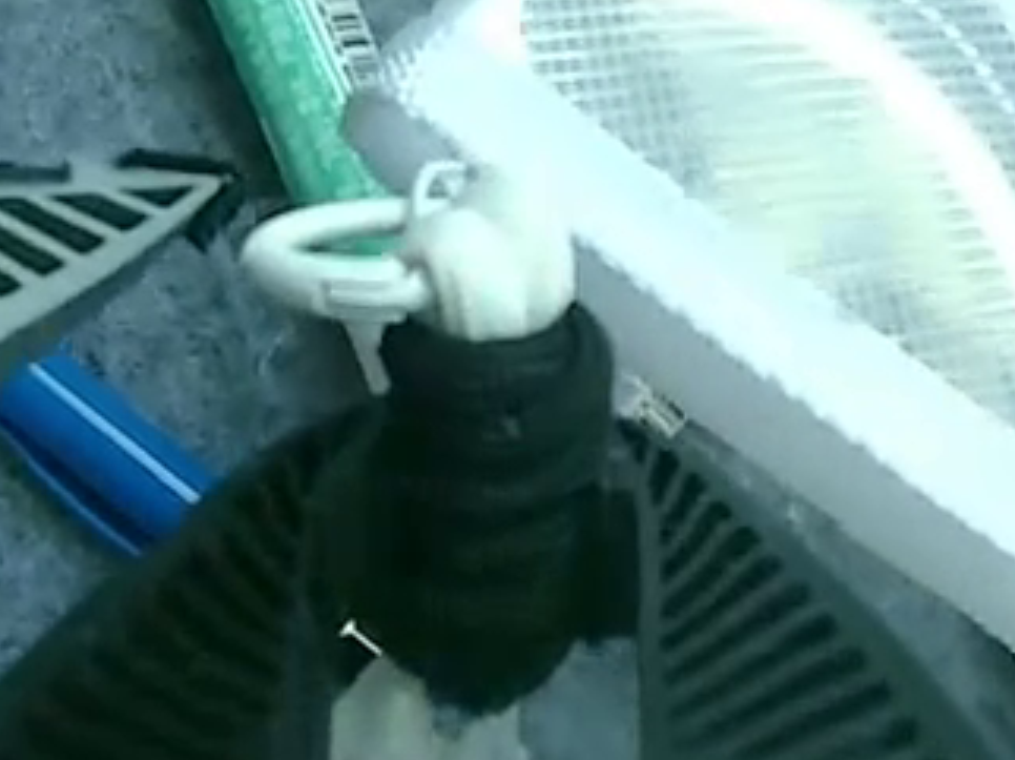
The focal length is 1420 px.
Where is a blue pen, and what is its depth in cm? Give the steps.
Location: (115, 471)
Edge pixels: (54, 493), (130, 408)
Size in pixels = √((130 - 54)² + (493 - 408)²) = 114 px
True size ≈ 1.6 cm
Distance = focal length · true size / size in pixels = 1420 · 1.6 / 114 = 19.9 cm
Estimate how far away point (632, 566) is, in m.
0.11
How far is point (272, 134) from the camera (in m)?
0.20
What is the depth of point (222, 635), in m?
0.10
